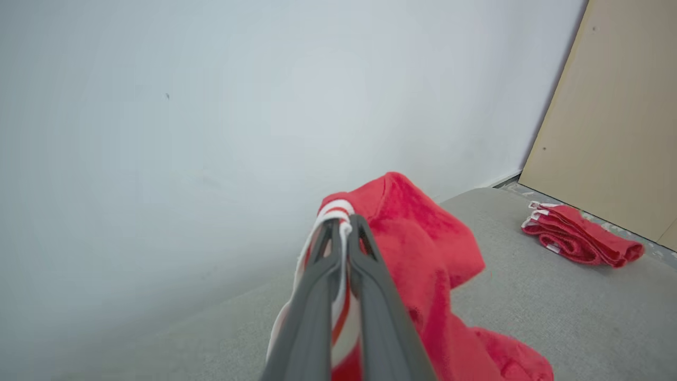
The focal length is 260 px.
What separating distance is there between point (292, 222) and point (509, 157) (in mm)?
1055

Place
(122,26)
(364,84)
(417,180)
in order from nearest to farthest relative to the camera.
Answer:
(122,26) → (364,84) → (417,180)

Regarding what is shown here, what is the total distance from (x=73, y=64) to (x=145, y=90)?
0.284ft

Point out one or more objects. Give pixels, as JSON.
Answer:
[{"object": "red cloth", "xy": [423, 238]}]

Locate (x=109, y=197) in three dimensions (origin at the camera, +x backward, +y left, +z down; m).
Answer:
(-0.420, 0.377, 0.023)

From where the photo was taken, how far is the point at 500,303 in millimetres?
339

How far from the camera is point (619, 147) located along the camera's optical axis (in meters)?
1.00

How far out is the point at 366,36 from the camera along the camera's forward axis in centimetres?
54.4

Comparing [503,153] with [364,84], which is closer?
[364,84]

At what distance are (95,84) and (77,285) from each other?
1.194ft

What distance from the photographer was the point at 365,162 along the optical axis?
2.299 ft

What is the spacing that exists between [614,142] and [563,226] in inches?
38.65

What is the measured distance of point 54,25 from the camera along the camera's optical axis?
0.31 meters

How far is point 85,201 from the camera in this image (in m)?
0.40

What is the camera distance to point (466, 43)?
0.71m

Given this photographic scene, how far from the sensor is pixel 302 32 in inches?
18.69

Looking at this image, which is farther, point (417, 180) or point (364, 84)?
point (417, 180)

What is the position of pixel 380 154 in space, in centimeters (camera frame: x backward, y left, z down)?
(-71.7, -11.9, -7.8)
